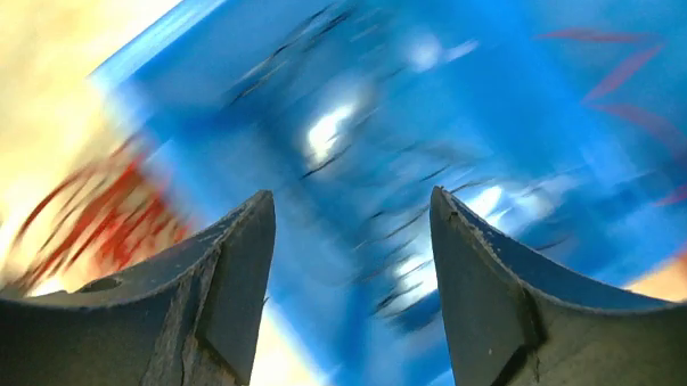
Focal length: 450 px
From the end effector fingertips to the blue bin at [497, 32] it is 8.7 cm.
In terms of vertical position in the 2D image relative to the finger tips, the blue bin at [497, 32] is further up.
